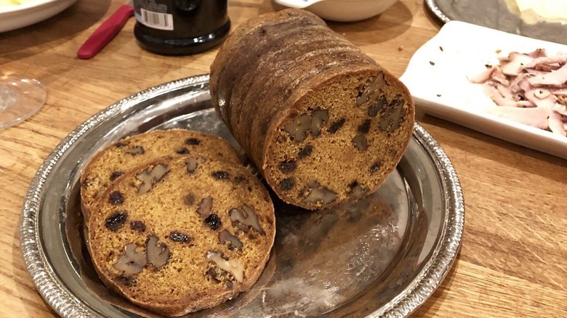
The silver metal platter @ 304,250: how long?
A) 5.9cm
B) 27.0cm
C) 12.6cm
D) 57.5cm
B)
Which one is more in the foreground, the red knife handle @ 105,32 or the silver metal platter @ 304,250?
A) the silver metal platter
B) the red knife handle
A)
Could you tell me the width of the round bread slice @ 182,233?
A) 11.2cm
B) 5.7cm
A)
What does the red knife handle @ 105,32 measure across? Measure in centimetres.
1.6cm
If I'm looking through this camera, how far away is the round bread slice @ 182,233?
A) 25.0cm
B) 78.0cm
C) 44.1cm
C)
